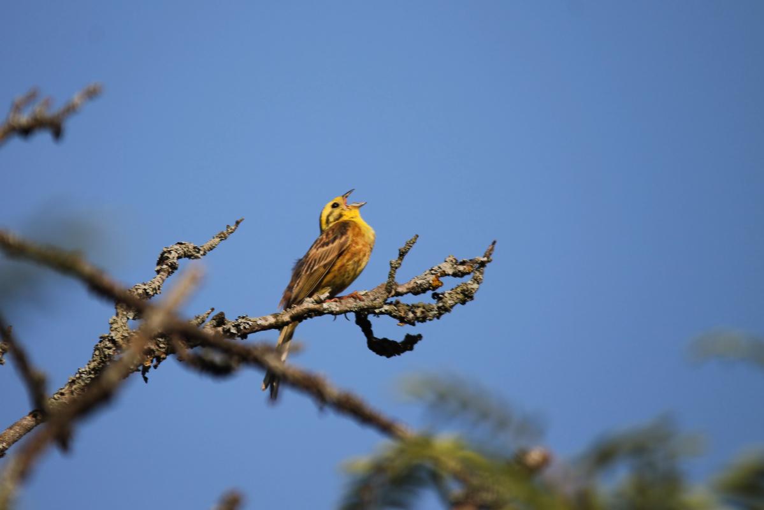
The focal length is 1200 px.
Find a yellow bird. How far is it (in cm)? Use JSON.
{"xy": [325, 264], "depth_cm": 95.7}
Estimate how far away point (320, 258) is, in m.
0.96
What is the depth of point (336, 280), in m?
0.96
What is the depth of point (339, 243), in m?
0.98
